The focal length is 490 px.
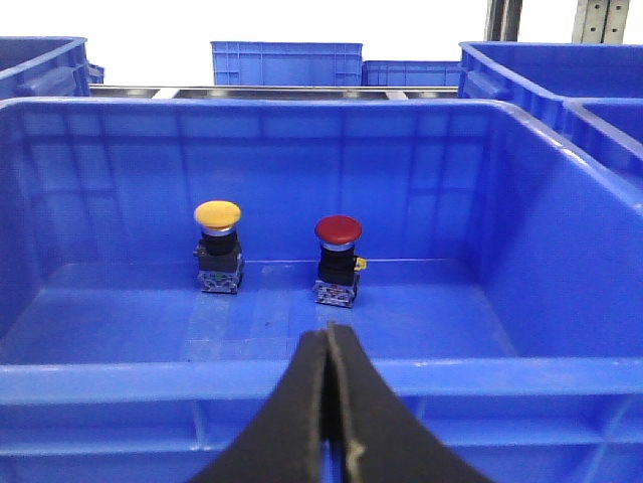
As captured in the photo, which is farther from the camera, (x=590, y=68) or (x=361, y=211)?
(x=590, y=68)

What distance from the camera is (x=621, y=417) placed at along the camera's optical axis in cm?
16.4

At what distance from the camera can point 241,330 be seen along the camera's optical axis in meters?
0.408

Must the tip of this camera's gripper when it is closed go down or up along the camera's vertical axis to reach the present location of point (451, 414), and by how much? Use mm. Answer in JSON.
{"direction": "down", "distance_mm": 28}

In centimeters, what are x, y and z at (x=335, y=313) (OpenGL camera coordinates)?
(1.4, -7.2, -42.7)

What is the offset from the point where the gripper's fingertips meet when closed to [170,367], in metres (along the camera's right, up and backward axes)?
(-0.048, -0.010, -0.035)

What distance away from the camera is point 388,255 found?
492 millimetres

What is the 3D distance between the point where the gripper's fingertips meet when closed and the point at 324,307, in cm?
31.9

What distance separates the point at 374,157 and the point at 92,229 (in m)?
0.269

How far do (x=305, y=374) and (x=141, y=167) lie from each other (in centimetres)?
38.6

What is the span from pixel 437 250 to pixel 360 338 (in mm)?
141

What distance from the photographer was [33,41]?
68.0cm

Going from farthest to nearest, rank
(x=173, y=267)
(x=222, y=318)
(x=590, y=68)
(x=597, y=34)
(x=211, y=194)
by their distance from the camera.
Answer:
(x=597, y=34) → (x=590, y=68) → (x=173, y=267) → (x=211, y=194) → (x=222, y=318)

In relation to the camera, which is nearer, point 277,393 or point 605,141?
point 277,393

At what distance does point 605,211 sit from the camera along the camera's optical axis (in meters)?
0.290

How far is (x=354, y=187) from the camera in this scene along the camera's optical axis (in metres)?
0.454

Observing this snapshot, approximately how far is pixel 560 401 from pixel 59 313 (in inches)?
15.52

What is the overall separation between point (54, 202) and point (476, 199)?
38.5 centimetres

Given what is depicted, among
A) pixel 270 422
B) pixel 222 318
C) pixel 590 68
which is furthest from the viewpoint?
pixel 590 68

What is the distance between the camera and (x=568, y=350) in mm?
319

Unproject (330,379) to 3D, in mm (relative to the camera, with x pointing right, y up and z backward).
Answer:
(2, -28, -93)

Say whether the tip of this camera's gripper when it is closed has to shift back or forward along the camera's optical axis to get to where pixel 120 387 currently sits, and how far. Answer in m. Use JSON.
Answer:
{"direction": "forward", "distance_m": 0.029}

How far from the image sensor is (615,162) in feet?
1.132

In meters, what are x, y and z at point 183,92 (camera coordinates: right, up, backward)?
(-0.287, 0.292, -1.055)

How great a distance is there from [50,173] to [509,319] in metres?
0.408

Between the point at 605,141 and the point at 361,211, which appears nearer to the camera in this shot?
the point at 605,141

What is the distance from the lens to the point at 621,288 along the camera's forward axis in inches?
10.76
